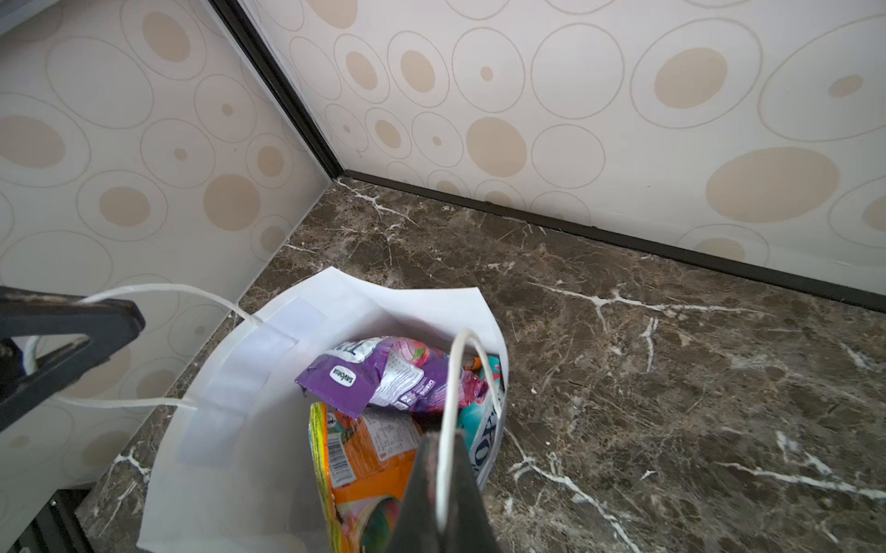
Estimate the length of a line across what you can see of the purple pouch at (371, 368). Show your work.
Actual size ≈ 4.8 cm
Edge pixels: (369, 339), (375, 405)
Size in pixels = √((375 − 369)² + (405 − 339)²) = 66 px
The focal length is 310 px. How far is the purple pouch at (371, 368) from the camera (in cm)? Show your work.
Depth = focal length × actual size / size in pixels = 310 × 4.8 / 66 = 22.5 cm
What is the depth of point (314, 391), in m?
0.220
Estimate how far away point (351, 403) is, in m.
0.210
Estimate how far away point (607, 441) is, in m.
0.352
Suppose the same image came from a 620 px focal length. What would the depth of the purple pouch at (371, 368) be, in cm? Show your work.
Depth = focal length × actual size / size in pixels = 620 × 4.8 / 66 = 45.1 cm
